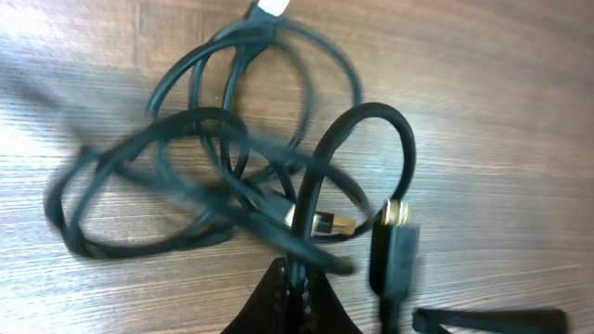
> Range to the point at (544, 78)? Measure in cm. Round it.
31
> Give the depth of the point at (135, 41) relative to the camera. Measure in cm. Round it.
18
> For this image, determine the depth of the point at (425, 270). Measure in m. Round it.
0.30
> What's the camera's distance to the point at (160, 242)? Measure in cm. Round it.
21
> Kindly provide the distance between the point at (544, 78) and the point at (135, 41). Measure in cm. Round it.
38
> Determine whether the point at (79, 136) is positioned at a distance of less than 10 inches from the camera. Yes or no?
Yes.
